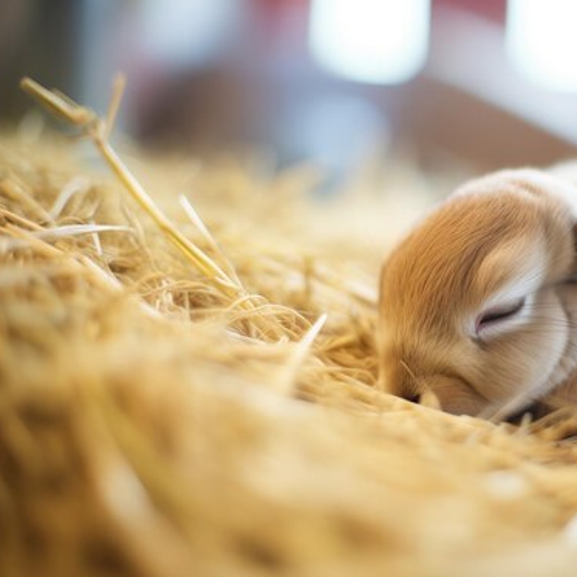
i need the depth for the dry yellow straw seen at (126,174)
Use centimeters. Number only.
24.7
